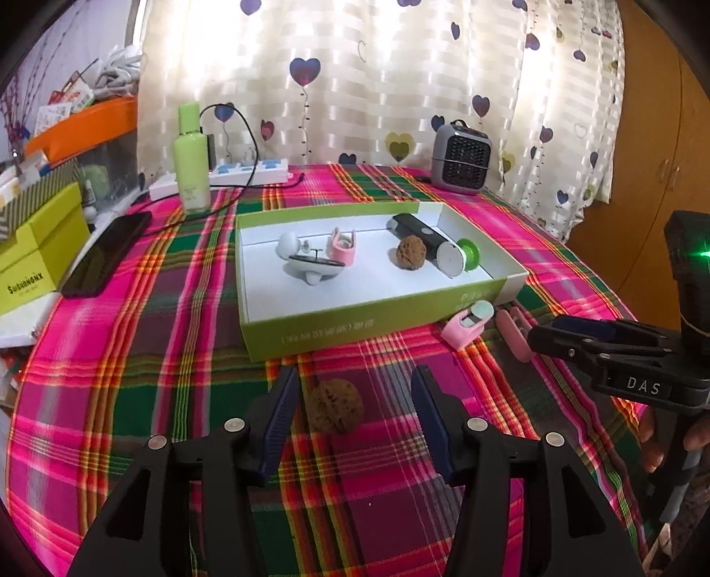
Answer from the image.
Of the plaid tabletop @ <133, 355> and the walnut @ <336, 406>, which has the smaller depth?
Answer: walnut
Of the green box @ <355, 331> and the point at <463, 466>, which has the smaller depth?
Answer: point at <463, 466>
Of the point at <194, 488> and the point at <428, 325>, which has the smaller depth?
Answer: point at <194, 488>
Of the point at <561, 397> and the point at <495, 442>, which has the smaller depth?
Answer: point at <495, 442>
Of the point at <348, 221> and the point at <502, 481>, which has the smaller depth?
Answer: point at <502, 481>
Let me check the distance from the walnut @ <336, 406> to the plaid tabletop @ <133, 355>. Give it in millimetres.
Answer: 155
